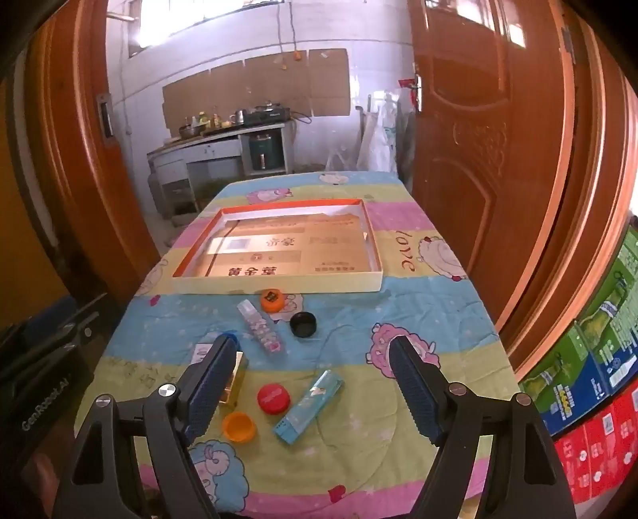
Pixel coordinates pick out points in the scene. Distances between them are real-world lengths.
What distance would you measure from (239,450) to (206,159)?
1.949 m

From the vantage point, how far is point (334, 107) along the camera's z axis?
5.887 feet

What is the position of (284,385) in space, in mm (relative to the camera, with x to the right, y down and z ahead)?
(-31, 111, 226)

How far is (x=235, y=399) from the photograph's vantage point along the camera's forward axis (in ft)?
0.693

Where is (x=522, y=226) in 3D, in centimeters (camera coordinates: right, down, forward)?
(48.9, -11.1, 41.9)

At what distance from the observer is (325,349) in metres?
0.256

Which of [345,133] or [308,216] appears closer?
[308,216]

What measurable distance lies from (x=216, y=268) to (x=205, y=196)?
6.226 feet

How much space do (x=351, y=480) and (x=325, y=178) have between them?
2.289 ft

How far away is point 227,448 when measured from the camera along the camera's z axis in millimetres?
174

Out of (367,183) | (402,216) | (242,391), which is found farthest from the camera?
(367,183)

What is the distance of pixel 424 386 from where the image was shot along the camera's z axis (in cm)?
7.4

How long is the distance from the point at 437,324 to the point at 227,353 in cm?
25.3

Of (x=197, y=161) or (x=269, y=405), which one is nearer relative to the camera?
(x=269, y=405)

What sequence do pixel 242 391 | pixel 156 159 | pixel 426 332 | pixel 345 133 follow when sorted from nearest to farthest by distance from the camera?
pixel 242 391
pixel 426 332
pixel 156 159
pixel 345 133

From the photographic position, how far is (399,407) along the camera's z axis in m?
0.196

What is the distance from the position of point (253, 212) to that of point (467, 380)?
47.4cm

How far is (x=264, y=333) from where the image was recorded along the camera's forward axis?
10.13 inches

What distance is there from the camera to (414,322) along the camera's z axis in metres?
0.271

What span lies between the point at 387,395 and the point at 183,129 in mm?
2216

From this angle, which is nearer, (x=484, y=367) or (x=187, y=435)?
(x=187, y=435)

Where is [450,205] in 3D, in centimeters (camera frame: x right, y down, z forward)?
(49.7, -24.8, 78.3)

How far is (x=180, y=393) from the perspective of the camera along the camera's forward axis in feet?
0.216
